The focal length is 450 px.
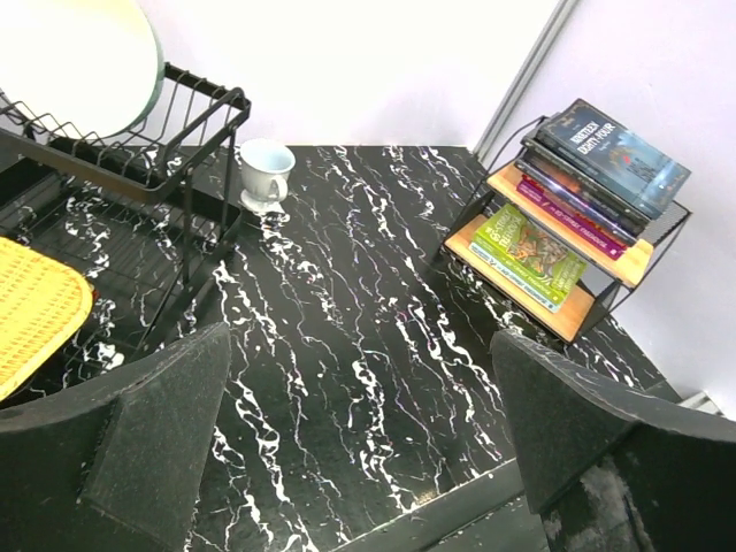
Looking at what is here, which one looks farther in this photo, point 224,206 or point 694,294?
point 694,294

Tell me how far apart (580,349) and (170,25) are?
848 mm

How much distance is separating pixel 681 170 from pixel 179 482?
2.639ft

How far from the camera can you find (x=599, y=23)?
88.5 centimetres

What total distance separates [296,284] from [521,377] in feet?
1.921

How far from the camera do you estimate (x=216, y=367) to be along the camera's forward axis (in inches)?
5.27

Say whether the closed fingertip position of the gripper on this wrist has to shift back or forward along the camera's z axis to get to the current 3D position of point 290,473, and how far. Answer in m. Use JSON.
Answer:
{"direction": "forward", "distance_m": 0.359}

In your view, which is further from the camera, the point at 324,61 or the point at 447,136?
the point at 447,136

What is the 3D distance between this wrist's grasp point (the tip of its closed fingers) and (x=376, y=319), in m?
0.546

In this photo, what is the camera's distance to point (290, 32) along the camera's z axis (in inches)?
29.03

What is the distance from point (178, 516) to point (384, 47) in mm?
884

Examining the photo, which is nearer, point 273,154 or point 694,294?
point 273,154

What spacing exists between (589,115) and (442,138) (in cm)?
43.5

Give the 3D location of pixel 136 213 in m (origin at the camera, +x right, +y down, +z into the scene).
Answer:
(-0.355, -0.102, 0.677)

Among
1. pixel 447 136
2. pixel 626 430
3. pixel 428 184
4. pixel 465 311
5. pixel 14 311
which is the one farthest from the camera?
pixel 447 136

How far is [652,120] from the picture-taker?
2.737 ft

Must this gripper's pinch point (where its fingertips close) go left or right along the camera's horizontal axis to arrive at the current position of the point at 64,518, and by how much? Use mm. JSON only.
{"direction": "left", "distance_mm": 45}

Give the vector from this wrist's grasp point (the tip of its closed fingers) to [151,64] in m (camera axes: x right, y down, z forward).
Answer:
(-0.207, -0.226, 0.276)

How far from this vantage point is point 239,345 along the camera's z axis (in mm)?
590

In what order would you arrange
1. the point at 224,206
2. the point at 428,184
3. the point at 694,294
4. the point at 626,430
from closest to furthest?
the point at 626,430
the point at 224,206
the point at 694,294
the point at 428,184

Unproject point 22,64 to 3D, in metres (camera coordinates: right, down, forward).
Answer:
(-0.325, -0.201, 0.416)

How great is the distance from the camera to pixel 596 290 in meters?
0.895

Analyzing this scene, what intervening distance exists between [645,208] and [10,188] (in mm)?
873

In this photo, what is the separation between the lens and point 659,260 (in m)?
0.859

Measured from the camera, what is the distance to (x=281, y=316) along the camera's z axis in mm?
640

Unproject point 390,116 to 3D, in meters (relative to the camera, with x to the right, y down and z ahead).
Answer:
(0.046, -0.358, 0.980)

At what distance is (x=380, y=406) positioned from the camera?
599mm
